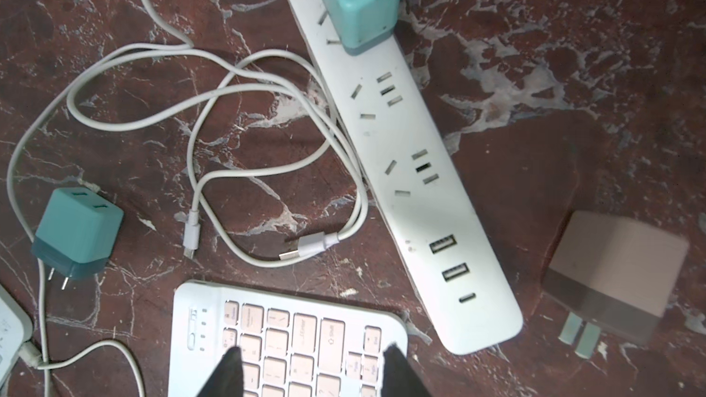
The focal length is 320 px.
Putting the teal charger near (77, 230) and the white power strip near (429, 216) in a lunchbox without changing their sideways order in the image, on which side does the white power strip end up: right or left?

Right.

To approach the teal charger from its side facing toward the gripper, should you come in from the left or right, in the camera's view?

Right.

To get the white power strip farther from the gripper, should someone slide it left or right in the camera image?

Right.

